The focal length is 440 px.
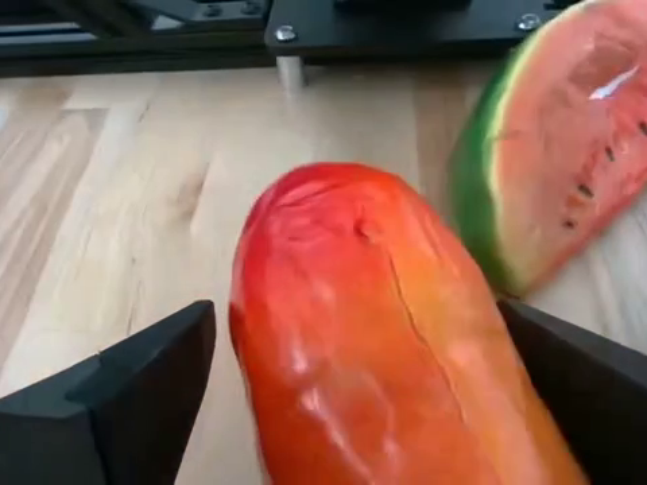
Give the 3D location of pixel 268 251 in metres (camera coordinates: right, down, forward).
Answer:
(-0.011, 0.002, 0.091)

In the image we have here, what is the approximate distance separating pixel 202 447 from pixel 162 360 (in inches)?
2.02

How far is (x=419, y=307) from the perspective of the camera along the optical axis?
0.266ft

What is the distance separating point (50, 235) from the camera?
16.6cm

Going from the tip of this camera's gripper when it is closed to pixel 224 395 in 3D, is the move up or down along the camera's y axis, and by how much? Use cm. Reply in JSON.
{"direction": "down", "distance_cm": 2.5}

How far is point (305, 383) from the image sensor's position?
3.00 inches

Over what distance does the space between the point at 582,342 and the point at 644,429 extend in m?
0.018

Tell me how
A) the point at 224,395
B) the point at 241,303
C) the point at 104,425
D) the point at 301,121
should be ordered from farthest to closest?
the point at 301,121 → the point at 224,395 → the point at 241,303 → the point at 104,425

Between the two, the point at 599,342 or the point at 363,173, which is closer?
the point at 599,342

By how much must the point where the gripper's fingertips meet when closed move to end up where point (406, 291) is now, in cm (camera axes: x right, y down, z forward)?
(0.8, -1.0, -2.7)

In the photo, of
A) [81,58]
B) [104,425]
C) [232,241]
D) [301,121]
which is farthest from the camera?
[81,58]

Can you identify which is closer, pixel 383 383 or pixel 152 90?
pixel 383 383

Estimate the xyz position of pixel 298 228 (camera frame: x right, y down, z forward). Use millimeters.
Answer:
(-5, -3, 92)

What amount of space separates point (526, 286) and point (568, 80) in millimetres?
68

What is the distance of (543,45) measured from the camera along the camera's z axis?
0.138 m

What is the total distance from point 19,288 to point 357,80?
0.550 ft

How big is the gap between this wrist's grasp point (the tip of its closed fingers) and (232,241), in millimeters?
65

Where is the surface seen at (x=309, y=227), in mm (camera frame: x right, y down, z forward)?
(-3, -3, 91)

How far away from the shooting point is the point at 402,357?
7.6 centimetres

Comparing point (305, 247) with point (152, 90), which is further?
point (152, 90)

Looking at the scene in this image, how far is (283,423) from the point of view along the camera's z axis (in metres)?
0.077

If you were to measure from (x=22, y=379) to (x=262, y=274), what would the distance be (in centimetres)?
9.8

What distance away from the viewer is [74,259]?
0.518ft

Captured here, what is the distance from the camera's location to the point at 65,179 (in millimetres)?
184

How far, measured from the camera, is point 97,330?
139 millimetres

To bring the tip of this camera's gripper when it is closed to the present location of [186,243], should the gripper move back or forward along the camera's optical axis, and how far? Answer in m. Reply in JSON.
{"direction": "forward", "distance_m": 0.049}
